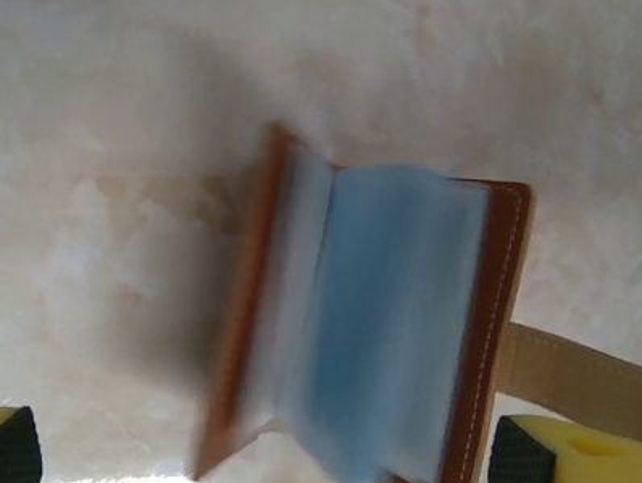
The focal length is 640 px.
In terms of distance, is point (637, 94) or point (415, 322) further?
point (637, 94)

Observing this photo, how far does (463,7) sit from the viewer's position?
0.919 ft

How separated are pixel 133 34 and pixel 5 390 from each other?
11.5 centimetres

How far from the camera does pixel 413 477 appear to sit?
18.7cm

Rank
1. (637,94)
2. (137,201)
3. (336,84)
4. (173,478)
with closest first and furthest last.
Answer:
(137,201)
(173,478)
(336,84)
(637,94)

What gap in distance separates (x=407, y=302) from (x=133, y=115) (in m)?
0.10

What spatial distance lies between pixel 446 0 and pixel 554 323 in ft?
0.58

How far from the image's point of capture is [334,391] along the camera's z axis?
0.18 m

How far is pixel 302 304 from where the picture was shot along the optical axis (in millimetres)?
196

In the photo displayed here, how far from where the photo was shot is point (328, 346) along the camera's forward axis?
189 mm

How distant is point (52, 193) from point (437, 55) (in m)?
0.17

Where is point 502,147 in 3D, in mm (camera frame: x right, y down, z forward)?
(85, -44, 306)

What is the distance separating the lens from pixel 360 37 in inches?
9.74

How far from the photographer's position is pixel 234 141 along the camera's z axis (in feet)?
0.72

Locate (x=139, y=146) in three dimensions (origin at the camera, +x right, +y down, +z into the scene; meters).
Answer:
(-0.058, -0.031, 0.198)

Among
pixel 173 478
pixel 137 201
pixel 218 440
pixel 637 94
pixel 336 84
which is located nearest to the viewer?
pixel 218 440

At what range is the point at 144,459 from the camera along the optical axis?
0.21 metres

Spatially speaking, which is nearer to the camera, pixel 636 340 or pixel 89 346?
pixel 89 346

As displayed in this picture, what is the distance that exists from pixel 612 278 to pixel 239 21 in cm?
26.9

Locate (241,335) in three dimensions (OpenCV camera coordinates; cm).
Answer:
(-2.3, 2.6, 18.1)

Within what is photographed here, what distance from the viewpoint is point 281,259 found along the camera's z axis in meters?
0.19

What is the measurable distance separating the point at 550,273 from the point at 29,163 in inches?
10.34

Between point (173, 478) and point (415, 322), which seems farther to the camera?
point (173, 478)
